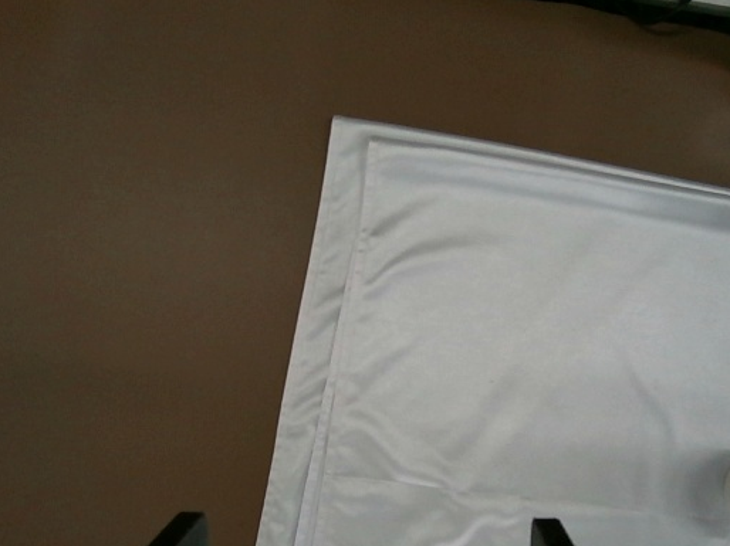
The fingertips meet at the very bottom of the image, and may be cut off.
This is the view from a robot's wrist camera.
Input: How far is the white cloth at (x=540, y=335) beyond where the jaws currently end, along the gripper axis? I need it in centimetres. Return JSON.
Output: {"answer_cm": 41.8}
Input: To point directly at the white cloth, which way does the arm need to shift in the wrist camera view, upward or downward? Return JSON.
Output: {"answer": "up"}
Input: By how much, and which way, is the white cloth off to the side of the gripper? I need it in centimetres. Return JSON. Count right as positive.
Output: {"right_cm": 15.2}
